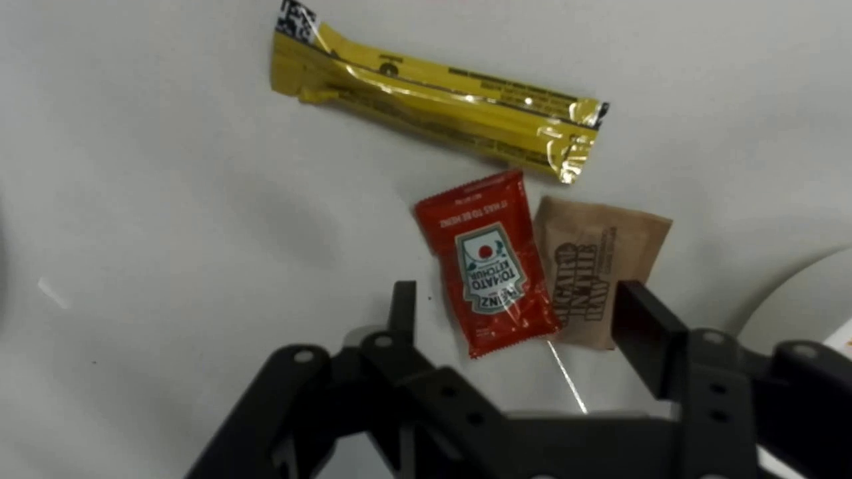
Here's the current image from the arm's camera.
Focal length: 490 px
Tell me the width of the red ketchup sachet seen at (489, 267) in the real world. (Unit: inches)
I'd estimate 1.4 in.
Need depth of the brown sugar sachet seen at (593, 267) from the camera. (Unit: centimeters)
Close to 18.8 cm.
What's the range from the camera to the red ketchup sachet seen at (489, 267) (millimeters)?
174 mm or so.
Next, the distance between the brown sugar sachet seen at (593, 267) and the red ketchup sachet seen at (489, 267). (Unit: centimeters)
The distance is about 4.4 cm.
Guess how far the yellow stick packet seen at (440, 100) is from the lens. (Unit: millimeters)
149 mm.
